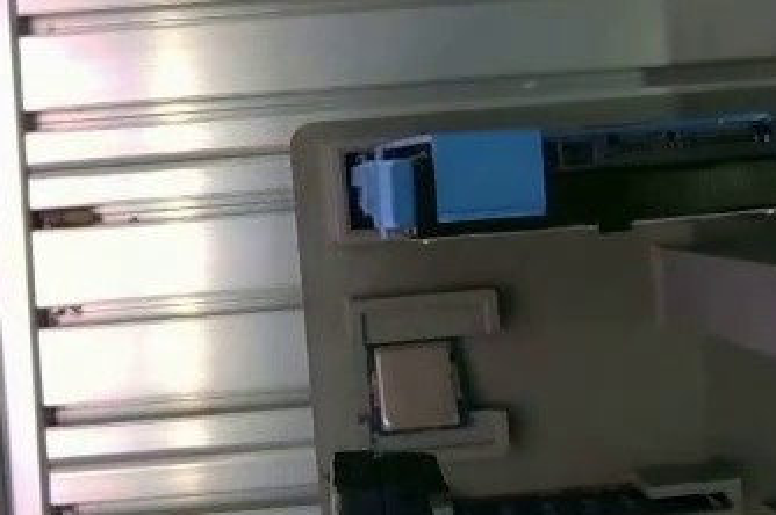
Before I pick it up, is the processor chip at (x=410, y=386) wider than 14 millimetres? yes
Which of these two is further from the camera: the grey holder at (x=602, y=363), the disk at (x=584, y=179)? The grey holder is deeper.
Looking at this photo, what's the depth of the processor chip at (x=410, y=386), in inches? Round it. Around 14 inches.
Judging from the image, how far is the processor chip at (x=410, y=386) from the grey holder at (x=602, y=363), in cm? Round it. Close to 8 centimetres.
